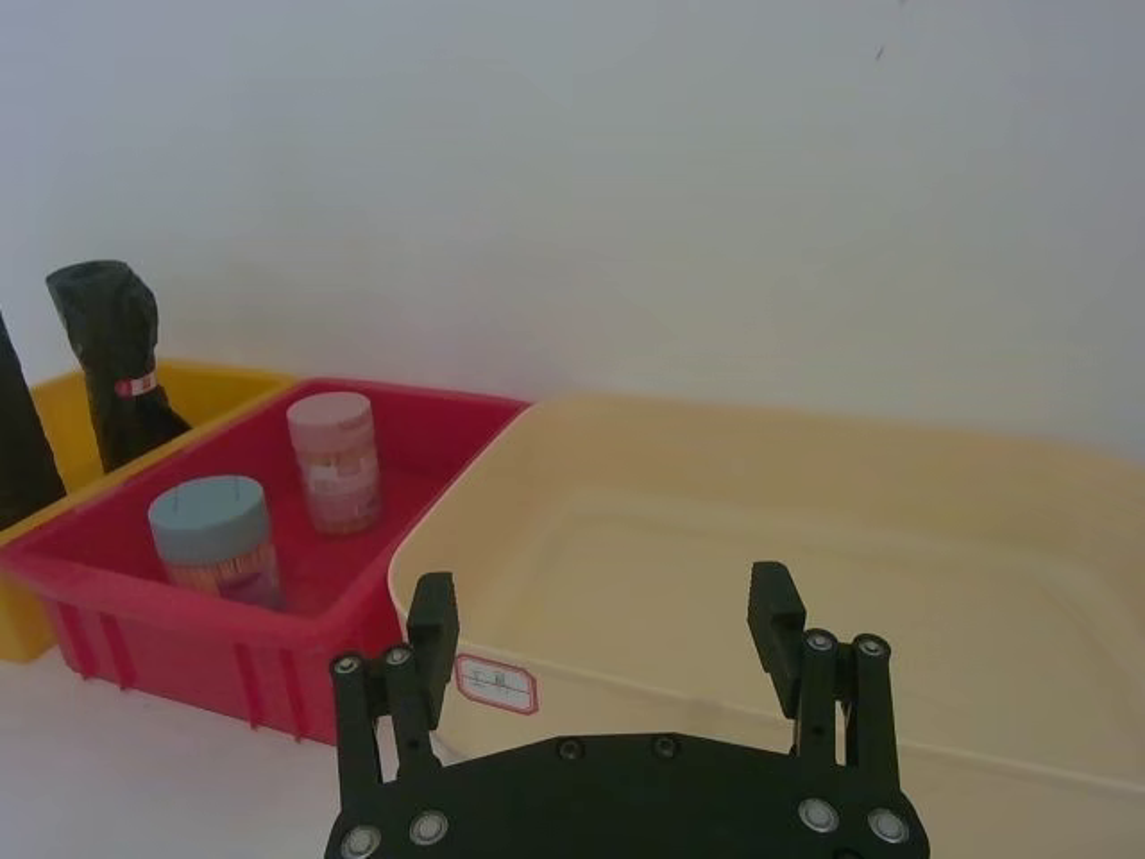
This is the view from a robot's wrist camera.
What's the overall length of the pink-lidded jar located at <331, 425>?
Somewhere around 87 mm.
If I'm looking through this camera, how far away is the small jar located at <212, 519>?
Its depth is about 313 mm.
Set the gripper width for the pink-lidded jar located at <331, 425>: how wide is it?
I'd estimate 45 mm.
